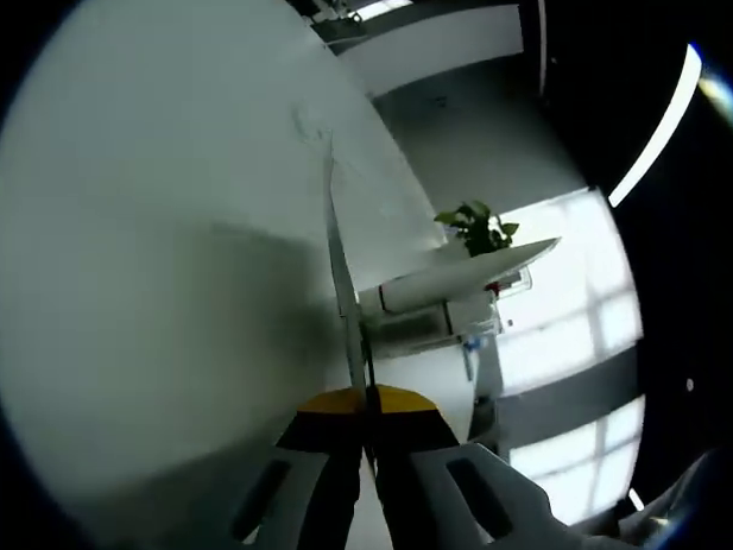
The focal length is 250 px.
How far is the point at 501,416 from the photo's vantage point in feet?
6.388

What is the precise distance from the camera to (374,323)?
0.663ft

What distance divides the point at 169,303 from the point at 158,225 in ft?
0.121

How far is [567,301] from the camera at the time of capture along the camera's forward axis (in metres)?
1.848

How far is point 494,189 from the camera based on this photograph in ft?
7.434

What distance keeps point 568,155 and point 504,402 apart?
2.752 m

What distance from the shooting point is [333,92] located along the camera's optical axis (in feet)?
1.322

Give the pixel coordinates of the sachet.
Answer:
(340,272)

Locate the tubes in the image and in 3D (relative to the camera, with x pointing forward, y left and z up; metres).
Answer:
(441,302), at (0.183, -0.056, -0.021)

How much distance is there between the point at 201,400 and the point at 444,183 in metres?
2.782

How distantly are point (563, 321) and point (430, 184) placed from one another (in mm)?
1995

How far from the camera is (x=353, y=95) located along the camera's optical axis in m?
0.569

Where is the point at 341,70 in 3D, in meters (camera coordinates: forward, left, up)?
(0.558, 0.075, 0.599)

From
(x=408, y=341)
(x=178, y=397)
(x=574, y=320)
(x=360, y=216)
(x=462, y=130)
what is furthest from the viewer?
(x=462, y=130)

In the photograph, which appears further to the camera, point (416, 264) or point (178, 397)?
point (416, 264)

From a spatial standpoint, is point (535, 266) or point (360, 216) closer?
point (360, 216)

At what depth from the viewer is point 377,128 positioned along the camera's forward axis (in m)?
0.712

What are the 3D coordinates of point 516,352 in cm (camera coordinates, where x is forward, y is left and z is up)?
(201.4, -142.2, -73.9)

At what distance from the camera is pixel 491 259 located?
0.166m
